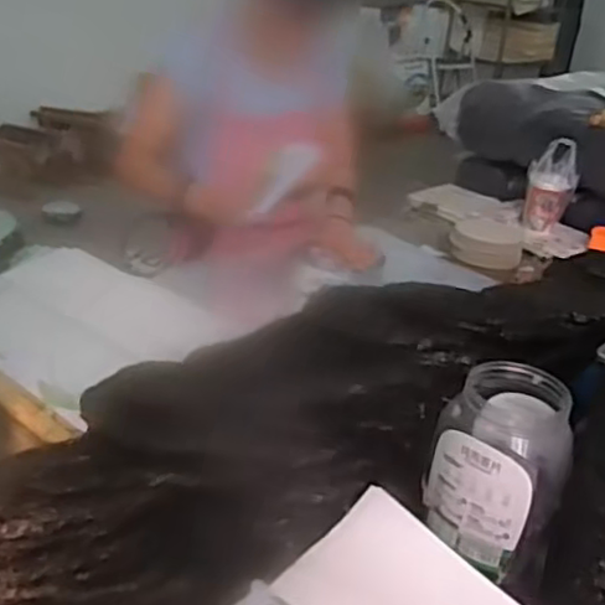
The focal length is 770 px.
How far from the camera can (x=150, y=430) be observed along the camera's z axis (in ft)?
2.272

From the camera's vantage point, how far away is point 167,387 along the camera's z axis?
2.302ft

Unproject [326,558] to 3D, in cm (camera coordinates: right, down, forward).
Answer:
(2.6, 27.4, 82.1)

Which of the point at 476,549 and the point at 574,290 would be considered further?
the point at 574,290

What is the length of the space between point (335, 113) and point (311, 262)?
0.324 meters

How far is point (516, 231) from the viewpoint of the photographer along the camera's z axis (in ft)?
5.388

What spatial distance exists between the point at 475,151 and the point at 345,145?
59.6cm

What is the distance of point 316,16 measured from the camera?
144.9 cm

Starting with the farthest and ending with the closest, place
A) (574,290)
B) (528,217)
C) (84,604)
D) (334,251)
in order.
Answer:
1. (528,217)
2. (334,251)
3. (574,290)
4. (84,604)

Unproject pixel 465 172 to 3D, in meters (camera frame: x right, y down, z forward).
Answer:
(0.433, -0.344, 2.045)

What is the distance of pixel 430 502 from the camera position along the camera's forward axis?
812 millimetres

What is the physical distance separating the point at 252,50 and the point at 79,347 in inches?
28.70

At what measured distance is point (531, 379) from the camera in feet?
2.639

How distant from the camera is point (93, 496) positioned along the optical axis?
66.7 cm

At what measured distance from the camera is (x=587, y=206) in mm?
1678

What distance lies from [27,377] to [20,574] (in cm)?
40.0

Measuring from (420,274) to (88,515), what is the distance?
1127 mm

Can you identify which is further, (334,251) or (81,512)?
(334,251)

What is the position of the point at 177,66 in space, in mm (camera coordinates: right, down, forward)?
(-247, -470, 1570)

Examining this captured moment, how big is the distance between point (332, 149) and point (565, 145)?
0.546 metres

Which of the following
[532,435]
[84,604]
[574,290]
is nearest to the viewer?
[84,604]

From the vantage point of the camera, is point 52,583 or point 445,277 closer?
point 52,583

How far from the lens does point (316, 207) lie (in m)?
1.512
